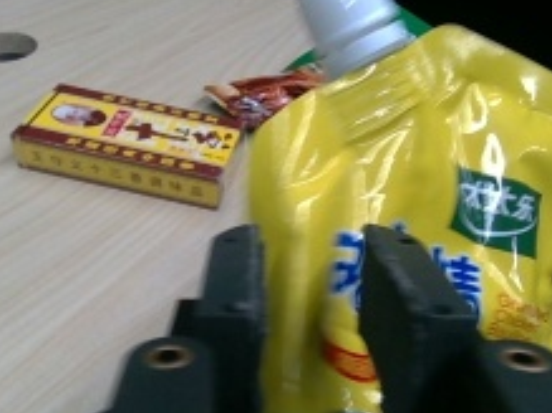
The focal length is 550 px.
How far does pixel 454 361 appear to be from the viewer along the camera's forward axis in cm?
7.5

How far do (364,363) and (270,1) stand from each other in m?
0.488

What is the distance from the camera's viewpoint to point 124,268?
0.269 metres

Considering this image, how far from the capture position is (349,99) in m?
0.143

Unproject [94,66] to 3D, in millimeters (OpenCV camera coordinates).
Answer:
(-135, -104, 409)

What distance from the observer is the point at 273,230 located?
0.122 m

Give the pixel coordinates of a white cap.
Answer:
(349, 11)

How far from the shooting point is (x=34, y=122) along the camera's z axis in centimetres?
31.4

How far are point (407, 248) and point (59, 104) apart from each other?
287 mm

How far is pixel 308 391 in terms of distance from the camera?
104mm

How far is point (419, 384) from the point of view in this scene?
2.98 inches

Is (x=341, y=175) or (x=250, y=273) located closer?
(x=250, y=273)

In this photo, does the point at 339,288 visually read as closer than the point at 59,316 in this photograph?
Yes

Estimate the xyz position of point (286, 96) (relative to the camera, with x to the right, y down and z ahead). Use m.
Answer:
(0.007, -0.075, 0.383)

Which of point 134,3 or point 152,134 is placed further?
point 134,3

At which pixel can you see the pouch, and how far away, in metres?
(487, 149), 0.157 metres

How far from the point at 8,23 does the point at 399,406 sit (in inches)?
18.44

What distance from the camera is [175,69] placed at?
419 millimetres

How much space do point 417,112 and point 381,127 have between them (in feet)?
0.036
